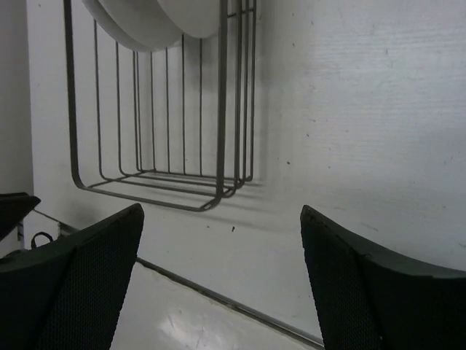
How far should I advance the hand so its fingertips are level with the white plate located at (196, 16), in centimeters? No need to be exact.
That'd be 24 centimeters.
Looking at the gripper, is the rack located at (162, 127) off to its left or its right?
Left, that's it.
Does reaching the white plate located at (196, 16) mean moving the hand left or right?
Left, judging by the image.
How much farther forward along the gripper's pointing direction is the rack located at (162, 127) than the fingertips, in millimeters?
259 millimeters in the pointing direction.
